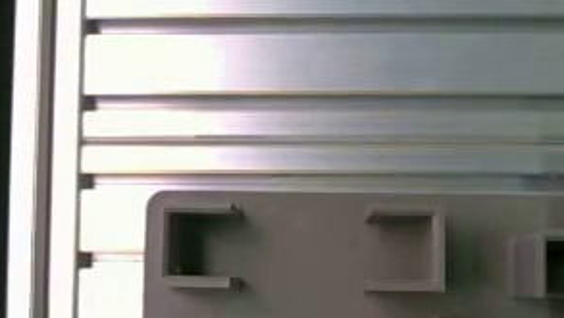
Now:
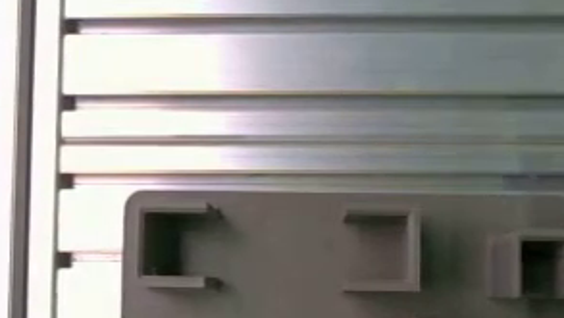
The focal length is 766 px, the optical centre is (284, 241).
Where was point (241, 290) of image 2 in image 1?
[264, 290]
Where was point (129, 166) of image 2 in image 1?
[150, 166]
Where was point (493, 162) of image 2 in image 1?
[515, 163]
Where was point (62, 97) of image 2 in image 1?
[83, 97]
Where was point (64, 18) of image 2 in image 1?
[85, 18]
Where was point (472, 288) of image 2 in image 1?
[494, 288]
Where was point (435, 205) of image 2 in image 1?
[459, 205]
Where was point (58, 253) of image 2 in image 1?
[80, 253]
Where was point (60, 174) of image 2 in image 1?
[81, 174]
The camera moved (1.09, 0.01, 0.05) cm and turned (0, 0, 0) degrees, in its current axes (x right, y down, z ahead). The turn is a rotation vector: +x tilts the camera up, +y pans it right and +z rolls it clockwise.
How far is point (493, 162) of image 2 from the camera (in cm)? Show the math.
Match in image 1: (515, 163)
Lens distortion: small
Corrected for the turn = (515, 163) rotated by (0, 0, 0) degrees = (515, 163)
Shift in x = 515 - 493 = 22 px
Pixels from centre = 515 - 284 = 231 px
Depth = (focal length * move right - pixels from centre * move ahead) / shift = (766 * 1.09 - 231 * 0.05) / 22 = (834.94 - 11.55) / 22 = 823.39 / 22 = 37.4 cm
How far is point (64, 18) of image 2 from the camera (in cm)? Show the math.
Match in image 1: (85, 18)
Lens distortion: small
Corrected for the turn = (85, 18) rotated by (0, 0, 0) degrees = (85, 18)
Shift in x = 85 - 64 = 21 px
Pixels from centre = 85 - 284 = -199 px
Depth = (focal length * move right - pixels from centre * move ahead) / shift = (766 * 1.09 - (-199) * 0.05) / 21 = (834.94 - (-9.95)) / 21 = 844.89 / 21 = 40.2 cm
